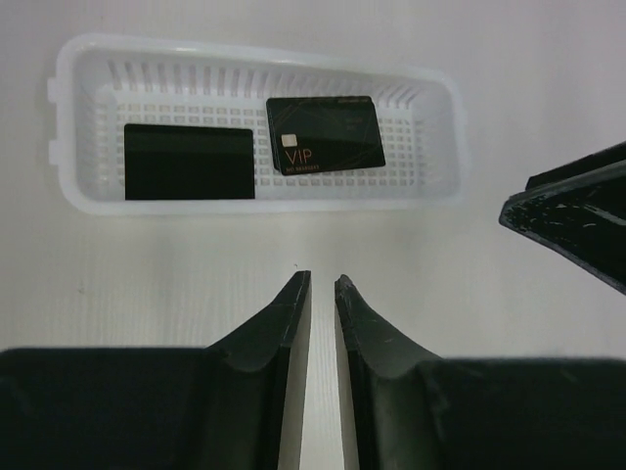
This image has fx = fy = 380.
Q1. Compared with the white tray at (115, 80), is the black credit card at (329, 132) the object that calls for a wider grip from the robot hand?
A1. no

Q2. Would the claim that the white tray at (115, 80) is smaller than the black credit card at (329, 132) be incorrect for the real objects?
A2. yes

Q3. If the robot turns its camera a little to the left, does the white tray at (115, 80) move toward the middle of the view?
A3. yes

